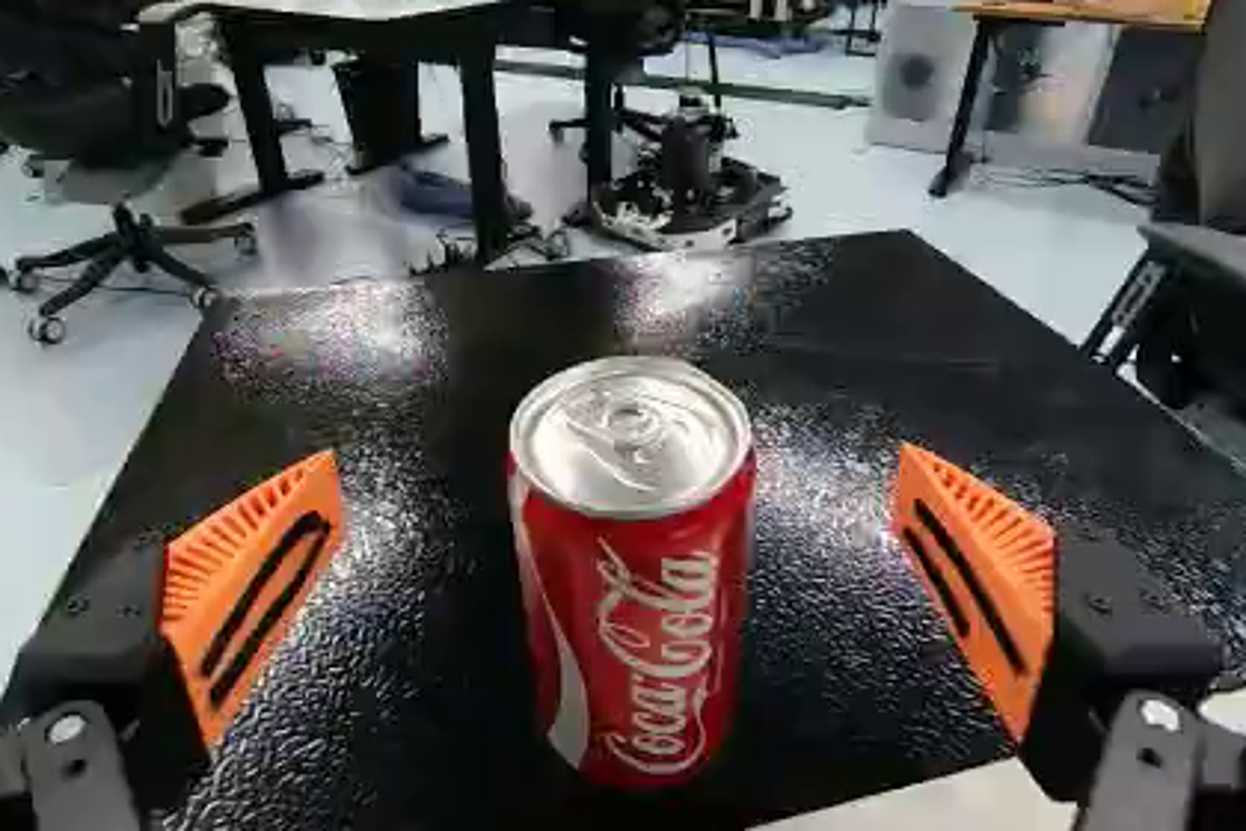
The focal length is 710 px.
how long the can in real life 4 inches
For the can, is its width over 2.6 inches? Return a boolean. false
